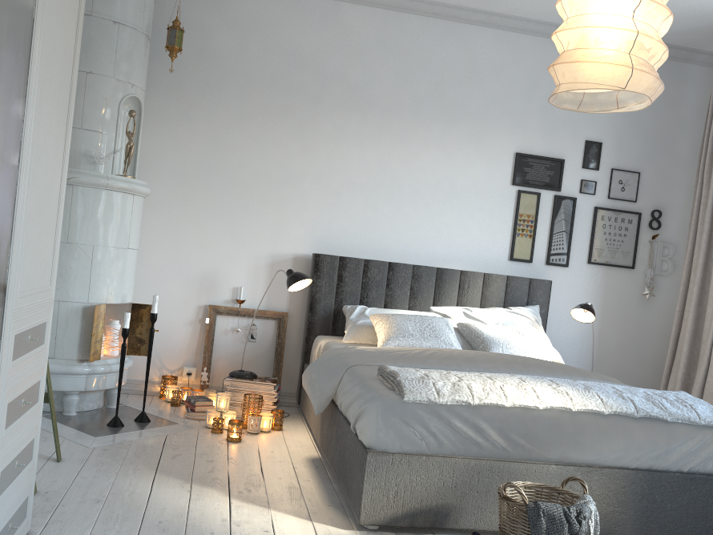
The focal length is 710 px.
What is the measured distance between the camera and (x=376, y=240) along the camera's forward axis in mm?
4893

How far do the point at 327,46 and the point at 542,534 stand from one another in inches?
139

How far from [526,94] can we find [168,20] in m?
2.49

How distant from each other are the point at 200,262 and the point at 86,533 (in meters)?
2.48

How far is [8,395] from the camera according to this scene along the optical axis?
6.28 feet

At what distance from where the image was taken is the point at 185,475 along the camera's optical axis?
3107mm

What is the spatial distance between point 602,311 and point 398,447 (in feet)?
9.97

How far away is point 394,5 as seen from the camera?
4813 millimetres

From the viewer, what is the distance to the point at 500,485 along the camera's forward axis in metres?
2.76

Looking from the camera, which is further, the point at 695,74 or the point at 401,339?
the point at 695,74

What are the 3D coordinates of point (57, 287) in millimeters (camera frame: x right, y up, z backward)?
(-1608, -105, -3784)

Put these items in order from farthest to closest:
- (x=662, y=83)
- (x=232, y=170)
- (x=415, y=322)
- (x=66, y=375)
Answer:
(x=232, y=170), (x=415, y=322), (x=66, y=375), (x=662, y=83)

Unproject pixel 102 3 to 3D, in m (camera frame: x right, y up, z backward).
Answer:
(-1.38, 1.43, -3.84)

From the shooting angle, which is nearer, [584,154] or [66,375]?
[66,375]

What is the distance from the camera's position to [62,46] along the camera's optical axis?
2.11 meters

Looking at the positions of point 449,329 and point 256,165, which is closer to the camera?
point 449,329

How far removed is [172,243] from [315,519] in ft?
7.98

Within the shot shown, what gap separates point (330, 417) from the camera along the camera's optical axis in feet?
11.5

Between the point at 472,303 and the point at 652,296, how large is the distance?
1463 millimetres

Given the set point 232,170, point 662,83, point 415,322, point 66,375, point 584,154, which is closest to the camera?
point 662,83

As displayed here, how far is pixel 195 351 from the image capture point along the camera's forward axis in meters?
4.69

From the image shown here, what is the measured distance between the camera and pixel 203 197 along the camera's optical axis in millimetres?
4667

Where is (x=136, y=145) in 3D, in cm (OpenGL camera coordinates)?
(-129, 72, -417)
